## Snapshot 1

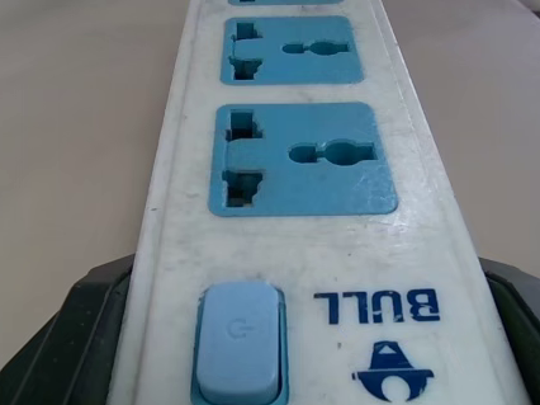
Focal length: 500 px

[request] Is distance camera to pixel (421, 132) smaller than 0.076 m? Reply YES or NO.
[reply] NO
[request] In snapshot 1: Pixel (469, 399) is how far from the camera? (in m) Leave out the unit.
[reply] 0.062
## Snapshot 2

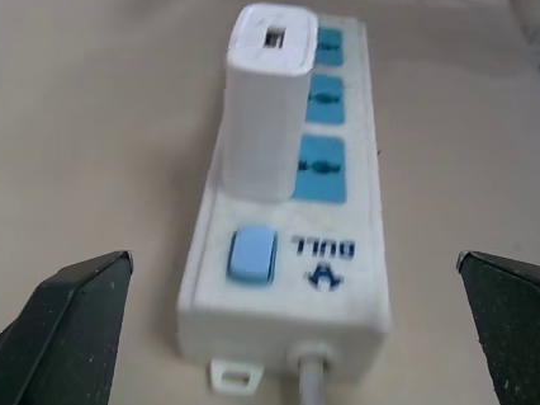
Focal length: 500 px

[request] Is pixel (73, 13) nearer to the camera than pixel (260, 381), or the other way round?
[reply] pixel (260, 381)
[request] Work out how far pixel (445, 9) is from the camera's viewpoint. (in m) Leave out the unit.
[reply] 0.308
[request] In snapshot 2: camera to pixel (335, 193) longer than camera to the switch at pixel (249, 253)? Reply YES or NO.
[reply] YES
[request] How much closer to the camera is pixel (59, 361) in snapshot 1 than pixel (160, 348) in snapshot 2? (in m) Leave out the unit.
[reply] 0.082
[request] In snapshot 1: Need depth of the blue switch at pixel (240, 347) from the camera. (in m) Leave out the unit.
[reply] 0.063
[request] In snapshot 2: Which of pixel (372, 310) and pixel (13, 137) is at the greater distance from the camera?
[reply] pixel (13, 137)
